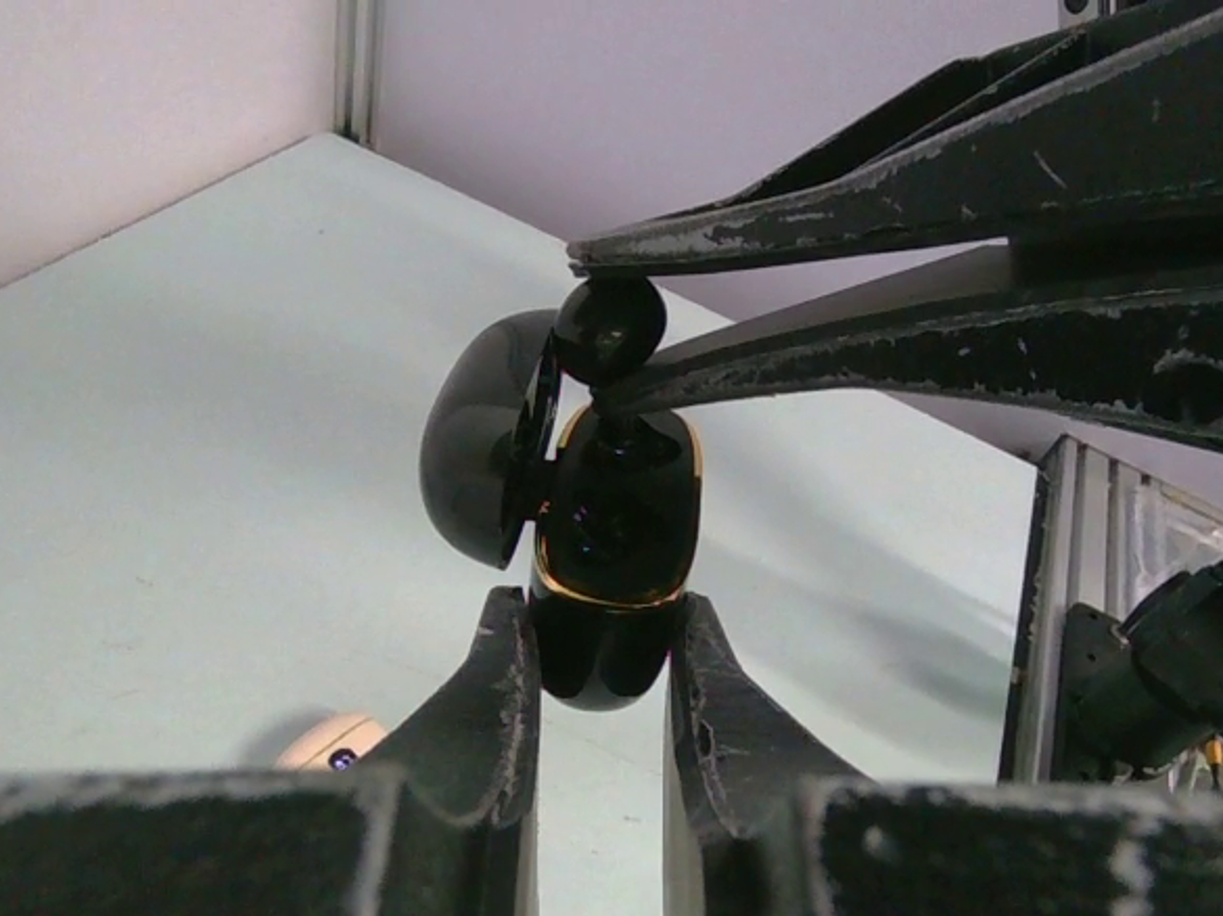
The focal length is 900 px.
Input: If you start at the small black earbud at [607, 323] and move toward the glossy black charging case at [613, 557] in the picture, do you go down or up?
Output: Down
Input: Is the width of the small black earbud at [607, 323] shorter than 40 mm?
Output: Yes
